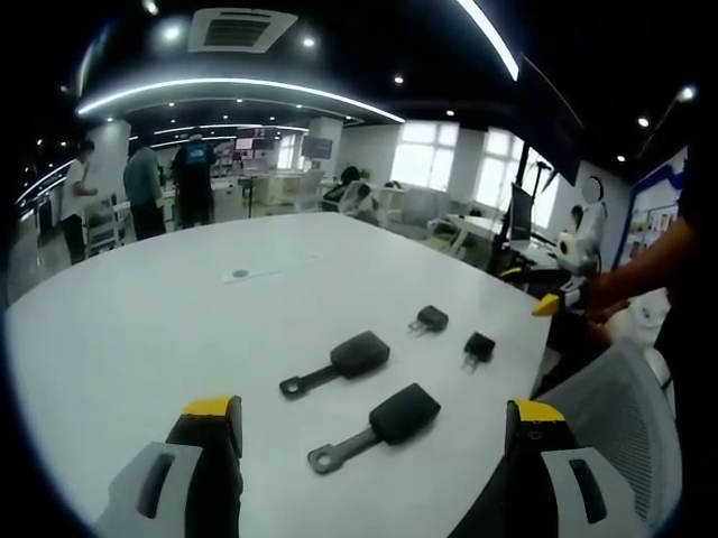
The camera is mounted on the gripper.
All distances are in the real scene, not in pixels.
How far does pixel (x=558, y=192) sit from pixel (x=482, y=111)?
6.9ft.
How far does pixel (x=333, y=87) sit from pixel (x=494, y=154)?
11.7ft.
How far does pixel (x=498, y=181) sit from pixel (x=217, y=289)?
16.2ft.
Does pixel (x=217, y=289) sit beyond the 0.64ft mark from the camera?
Yep.
depth from camera for pixel (x=482, y=111)
10.8ft.
between pixel (x=558, y=192) and pixel (x=494, y=154) which is further from camera
Pixel (x=494, y=154).
